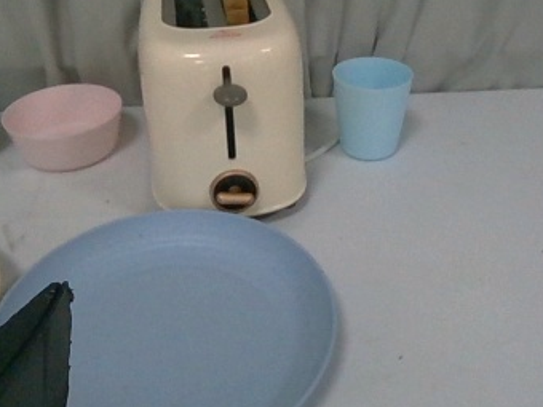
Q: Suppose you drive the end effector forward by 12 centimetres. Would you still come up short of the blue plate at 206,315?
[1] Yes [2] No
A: [1]
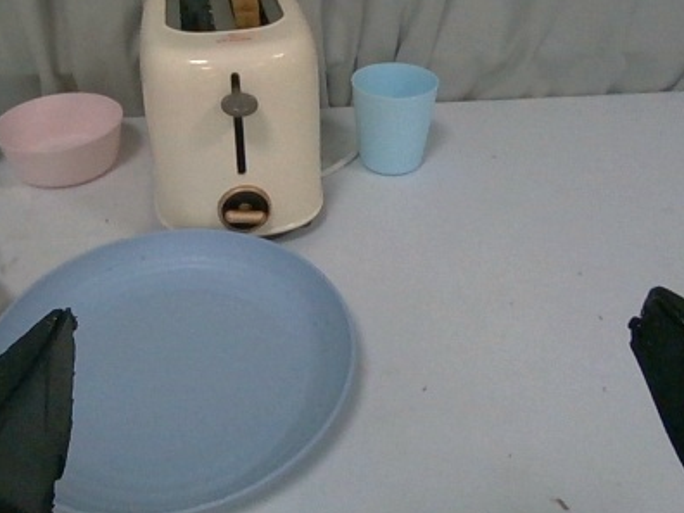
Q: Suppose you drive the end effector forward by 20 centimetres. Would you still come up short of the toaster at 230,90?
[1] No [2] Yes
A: [2]
